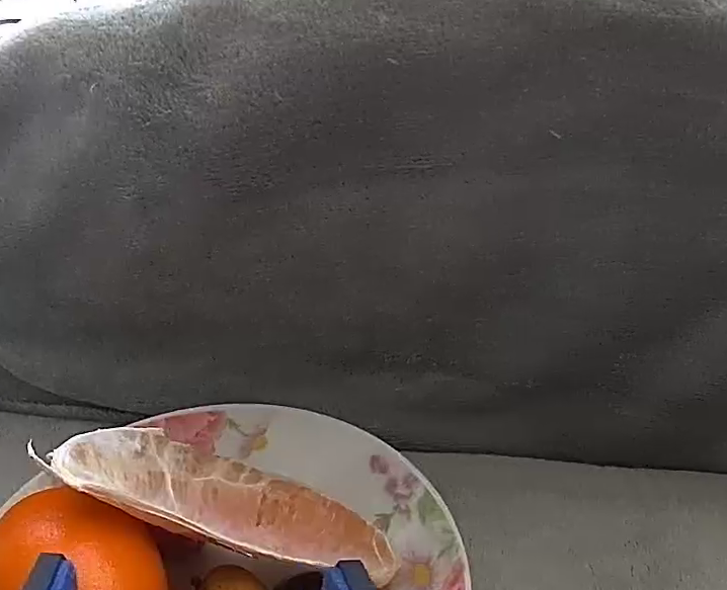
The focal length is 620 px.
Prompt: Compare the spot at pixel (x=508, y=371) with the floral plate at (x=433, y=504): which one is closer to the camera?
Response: the floral plate at (x=433, y=504)

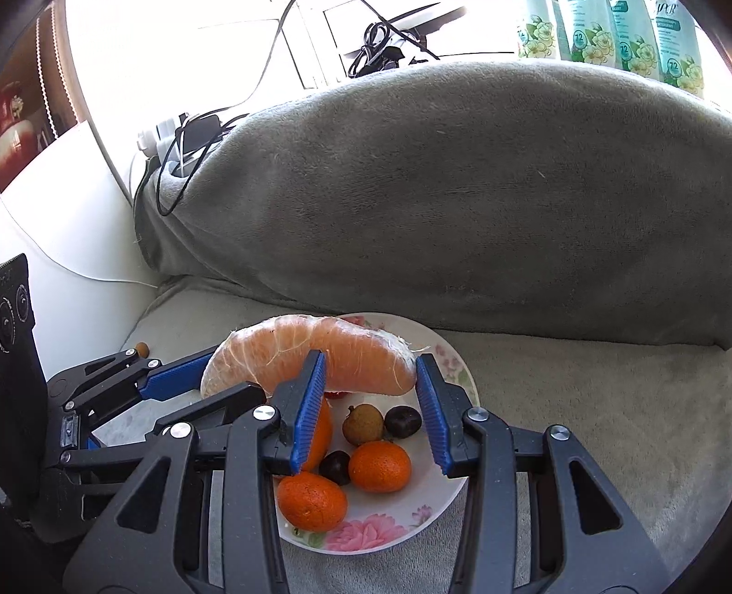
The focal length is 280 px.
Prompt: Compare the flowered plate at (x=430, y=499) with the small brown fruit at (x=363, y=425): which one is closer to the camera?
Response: the flowered plate

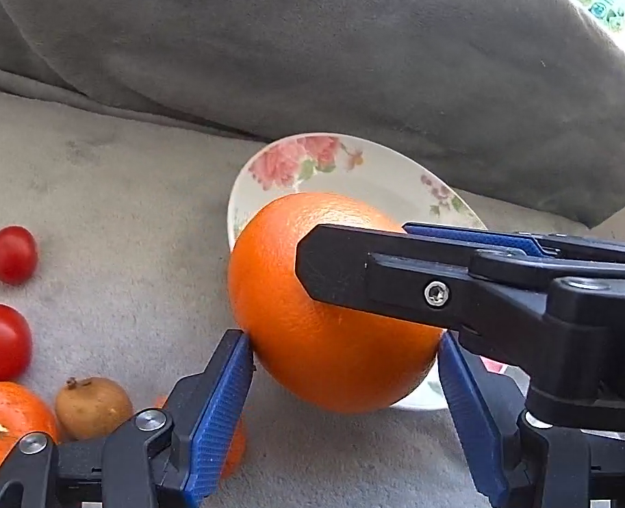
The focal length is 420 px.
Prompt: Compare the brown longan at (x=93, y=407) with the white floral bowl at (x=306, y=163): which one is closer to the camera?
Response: the brown longan

